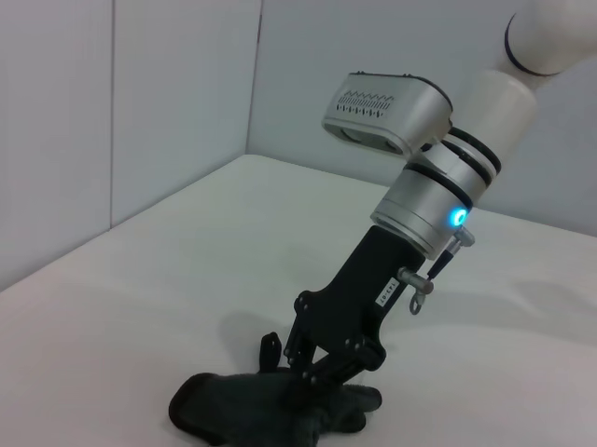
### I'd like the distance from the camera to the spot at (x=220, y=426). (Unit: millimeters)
395 millimeters

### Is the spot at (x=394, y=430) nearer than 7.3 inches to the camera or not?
no

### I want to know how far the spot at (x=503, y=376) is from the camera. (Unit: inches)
20.2 inches

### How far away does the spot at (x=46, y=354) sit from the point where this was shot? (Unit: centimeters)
45.3 centimeters

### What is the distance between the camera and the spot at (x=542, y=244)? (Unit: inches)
31.7 inches

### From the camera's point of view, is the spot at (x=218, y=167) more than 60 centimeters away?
yes

